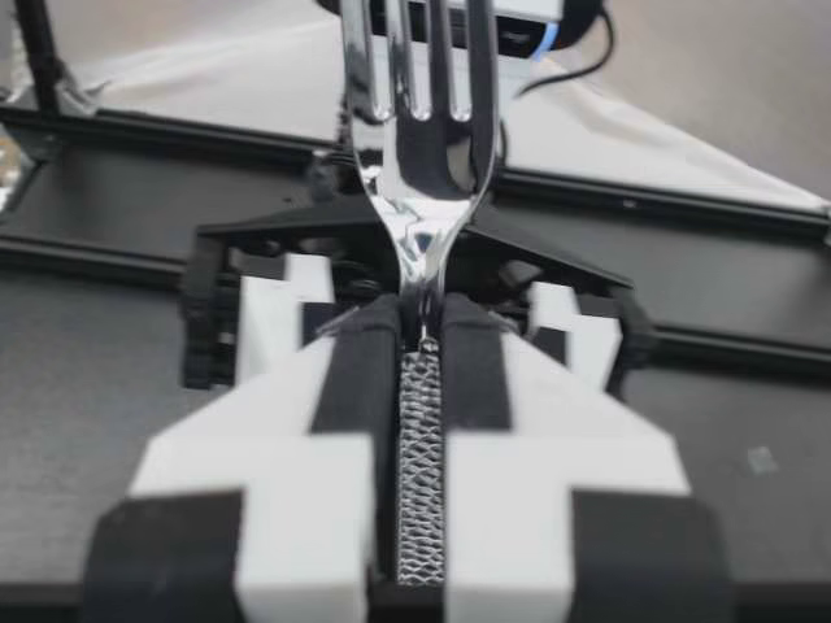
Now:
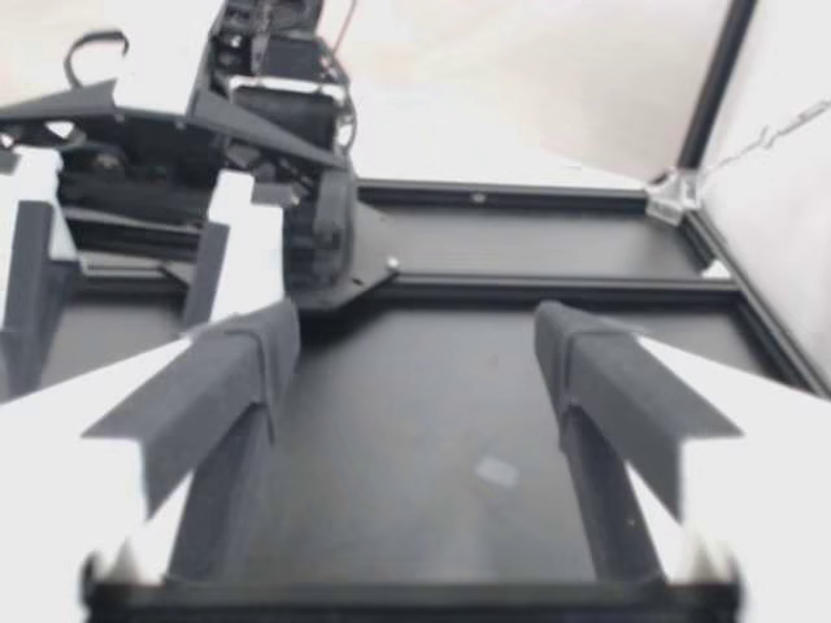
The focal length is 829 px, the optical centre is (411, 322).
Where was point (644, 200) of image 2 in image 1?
[823, 227]
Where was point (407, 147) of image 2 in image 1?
[553, 120]
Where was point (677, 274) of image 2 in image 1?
out of view
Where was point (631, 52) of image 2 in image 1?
out of view
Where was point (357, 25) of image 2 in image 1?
out of view
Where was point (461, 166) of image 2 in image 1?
[613, 153]
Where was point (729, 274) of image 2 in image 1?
out of view
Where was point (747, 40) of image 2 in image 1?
out of view
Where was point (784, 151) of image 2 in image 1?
out of view
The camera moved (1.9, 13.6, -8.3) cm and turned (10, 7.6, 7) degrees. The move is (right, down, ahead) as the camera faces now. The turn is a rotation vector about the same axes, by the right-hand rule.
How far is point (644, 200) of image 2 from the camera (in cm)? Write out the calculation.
In image 1: (823, 227)
Lens distortion: small
With the camera's turn undone = (823, 227) rotated by (-10, -7.6, -7) degrees = (686, 333)
Shift in y = 333 - 200 = 133 px
Pixels from centre = 333 - 322 = 11 px
Depth = (focal length * move down - pixels from centre * move ahead) / shift = (829 * 13.6 - 11 * (-8.3)) / 133 = (11274.4 - (-91.3)) / 133 = 11365.7 / 133 = 85.5 cm
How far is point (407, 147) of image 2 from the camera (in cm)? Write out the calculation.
In image 1: (553, 120)
Lens distortion: small
With the camera's turn undone = (553, 120) rotated by (-10, -7.6, -7) degrees = (423, 261)
Shift in y = 261 - 147 = 114 px
Pixels from centre = 261 - 322 = -61 px
Depth = (focal length * move down - pixels from centre * move ahead) / shift = (829 * 13.6 - (-61) * (-8.3)) / 114 = (11274.4 - 506.3) / 114 = 10768.1 / 114 = 94.5 cm
